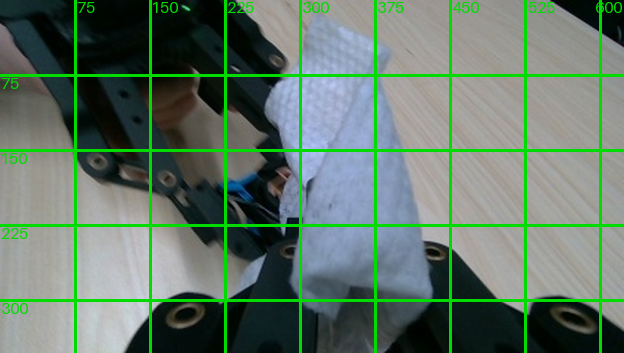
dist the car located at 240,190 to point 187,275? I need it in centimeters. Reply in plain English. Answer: As the crow flies, the car located at 240,190 to point 187,275 is 6.8cm.
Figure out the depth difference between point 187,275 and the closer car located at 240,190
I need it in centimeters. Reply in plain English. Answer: Measured from the camera, point 187,275 sits behind the car located at 240,190 by 3.5cm.
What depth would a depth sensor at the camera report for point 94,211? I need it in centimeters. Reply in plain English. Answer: From the viewpoint of this photo, point 94,211 is 18.0cm away.
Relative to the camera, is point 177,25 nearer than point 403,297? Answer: No.
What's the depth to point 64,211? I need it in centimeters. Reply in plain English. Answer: The depth at point 64,211 is 17.8cm.
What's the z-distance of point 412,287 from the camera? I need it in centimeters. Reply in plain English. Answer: Point 412,287 appears at a camera distance of 6.1cm.
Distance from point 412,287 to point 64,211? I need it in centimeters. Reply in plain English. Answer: The distance from point 64,211 to point 412,287 is 19.7cm.
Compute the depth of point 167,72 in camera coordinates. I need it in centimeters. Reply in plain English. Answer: The camera is separated from point 167,72 by 15.5cm.
